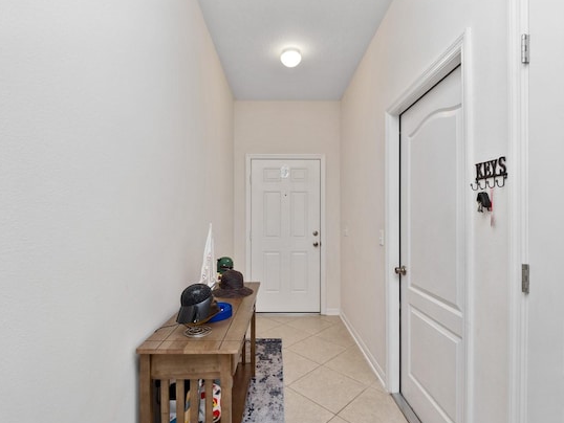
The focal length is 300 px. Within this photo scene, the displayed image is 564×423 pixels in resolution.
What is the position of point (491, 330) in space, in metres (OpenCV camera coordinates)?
(0.78, 0.44, 1.08)

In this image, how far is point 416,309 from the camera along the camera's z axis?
1.74 m

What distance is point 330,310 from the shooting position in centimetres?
364

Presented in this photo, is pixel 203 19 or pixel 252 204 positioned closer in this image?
pixel 203 19

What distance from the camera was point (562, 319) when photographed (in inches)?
32.2

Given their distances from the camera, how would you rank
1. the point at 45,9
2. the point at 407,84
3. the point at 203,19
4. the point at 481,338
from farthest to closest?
the point at 203,19
the point at 407,84
the point at 481,338
the point at 45,9

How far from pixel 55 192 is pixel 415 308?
5.92 feet

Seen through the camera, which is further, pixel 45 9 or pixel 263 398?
pixel 263 398

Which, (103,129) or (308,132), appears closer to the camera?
(103,129)

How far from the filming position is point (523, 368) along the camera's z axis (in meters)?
0.93

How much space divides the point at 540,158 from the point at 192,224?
5.53ft

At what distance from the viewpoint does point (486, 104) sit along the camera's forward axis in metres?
1.11

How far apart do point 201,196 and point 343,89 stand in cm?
219

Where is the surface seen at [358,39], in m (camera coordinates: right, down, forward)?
(0.62, -1.39, 2.43)

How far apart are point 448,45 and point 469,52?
0.18 m

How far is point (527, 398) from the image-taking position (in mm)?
918

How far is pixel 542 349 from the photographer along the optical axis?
34.5 inches

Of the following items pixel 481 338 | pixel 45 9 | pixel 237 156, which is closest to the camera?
pixel 45 9

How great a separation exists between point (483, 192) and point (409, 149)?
32.1 inches

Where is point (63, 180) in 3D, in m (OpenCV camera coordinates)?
(-0.55, -0.08, 0.76)

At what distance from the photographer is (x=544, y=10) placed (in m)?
0.89

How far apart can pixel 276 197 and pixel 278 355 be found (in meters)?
1.84

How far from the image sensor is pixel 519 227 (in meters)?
0.96
